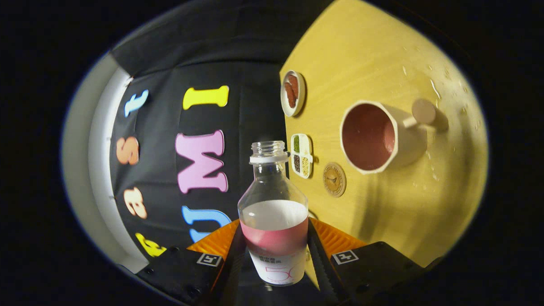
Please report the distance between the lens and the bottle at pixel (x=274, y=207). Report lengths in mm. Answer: Somewhere near 100 millimeters.
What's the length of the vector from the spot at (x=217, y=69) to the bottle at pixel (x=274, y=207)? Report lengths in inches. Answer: 41.5 inches
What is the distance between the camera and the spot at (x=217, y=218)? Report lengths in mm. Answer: Roughly 663 millimeters.
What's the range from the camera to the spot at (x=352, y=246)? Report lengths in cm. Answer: About 7.2 centimeters.
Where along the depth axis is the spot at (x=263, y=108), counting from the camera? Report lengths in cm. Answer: The spot at (x=263, y=108) sits about 79.9 centimeters away.
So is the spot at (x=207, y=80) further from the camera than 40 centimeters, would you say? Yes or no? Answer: Yes
